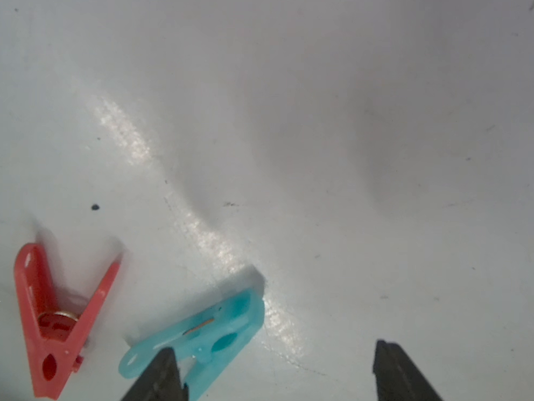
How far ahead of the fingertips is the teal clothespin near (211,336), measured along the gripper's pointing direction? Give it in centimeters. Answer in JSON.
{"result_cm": 2.9}
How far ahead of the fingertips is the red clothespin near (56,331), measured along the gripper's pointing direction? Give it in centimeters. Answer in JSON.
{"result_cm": 2.4}
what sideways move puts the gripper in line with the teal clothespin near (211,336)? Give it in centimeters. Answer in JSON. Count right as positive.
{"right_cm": -2.0}
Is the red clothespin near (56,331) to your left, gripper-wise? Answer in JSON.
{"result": true}
